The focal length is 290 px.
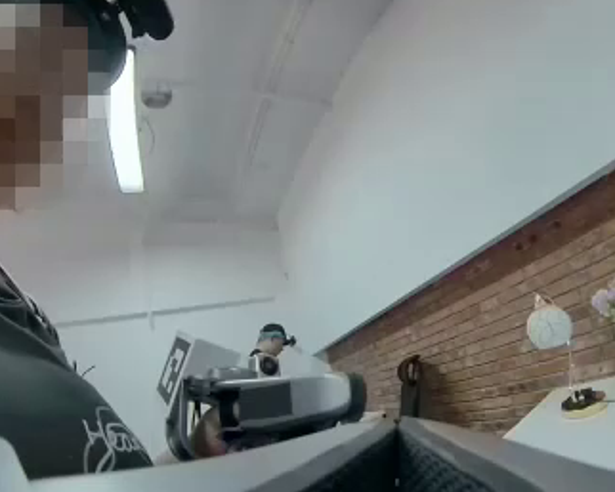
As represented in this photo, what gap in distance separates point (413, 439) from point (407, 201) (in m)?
1.455

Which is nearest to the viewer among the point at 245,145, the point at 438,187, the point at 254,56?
the point at 438,187

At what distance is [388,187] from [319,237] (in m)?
0.972

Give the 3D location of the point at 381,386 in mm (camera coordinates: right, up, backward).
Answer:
(510, -1057, -1962)

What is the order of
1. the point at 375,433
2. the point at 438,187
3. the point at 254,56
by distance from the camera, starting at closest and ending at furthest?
the point at 375,433, the point at 438,187, the point at 254,56

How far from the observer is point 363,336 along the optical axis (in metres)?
2.147

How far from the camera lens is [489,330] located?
1.107 meters

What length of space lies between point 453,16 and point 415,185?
2.884 ft

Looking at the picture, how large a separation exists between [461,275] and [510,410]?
2.346ft

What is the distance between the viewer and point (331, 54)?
1.902 meters

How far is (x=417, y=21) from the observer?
131.6 centimetres

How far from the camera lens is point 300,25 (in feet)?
5.618

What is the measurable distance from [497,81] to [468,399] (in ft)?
5.026

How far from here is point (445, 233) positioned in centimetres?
119.4

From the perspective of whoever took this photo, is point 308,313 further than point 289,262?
No

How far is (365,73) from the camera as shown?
5.799 feet

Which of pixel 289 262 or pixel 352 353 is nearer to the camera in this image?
pixel 352 353

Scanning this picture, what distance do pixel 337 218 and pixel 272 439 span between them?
2.020 meters

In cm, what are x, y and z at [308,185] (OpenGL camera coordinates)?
(-0.1, 53.7, -262.9)

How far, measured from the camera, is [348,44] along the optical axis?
1841 millimetres

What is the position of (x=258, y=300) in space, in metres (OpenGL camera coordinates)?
(-0.523, -0.564, -3.099)

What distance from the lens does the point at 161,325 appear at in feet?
8.867

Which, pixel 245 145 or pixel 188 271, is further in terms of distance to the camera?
pixel 188 271
